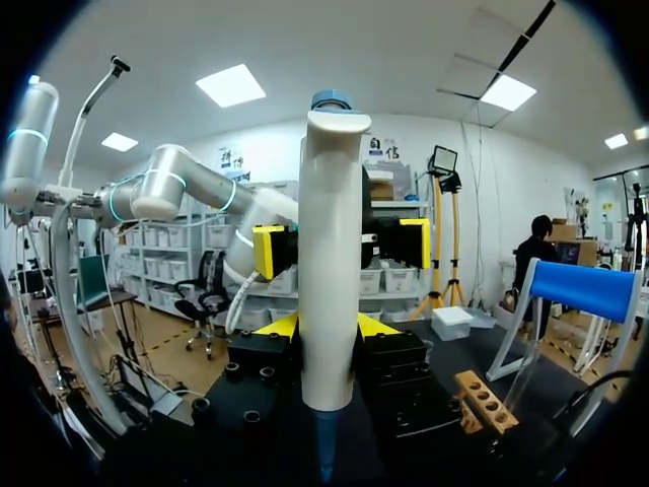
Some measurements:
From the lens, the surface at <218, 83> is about 1.5 m away.
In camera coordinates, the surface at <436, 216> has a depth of 1.7 m.
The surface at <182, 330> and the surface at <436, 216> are 2.9 m apart.
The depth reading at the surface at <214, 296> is 1.7 m.
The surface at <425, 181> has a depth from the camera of 2.3 m.
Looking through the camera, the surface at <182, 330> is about 1.9 m away.
